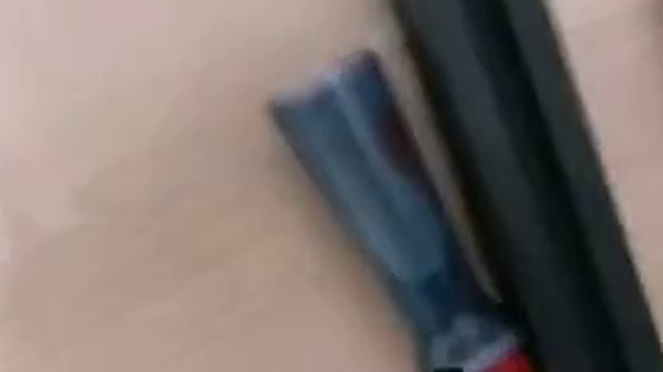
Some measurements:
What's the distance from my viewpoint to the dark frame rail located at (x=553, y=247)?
13.1 cm
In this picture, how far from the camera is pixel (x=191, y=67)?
14.0 cm
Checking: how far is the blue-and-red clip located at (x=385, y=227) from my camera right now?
13.3 cm
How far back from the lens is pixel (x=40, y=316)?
14.1 cm
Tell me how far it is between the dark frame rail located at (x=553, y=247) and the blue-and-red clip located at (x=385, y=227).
2.8 cm
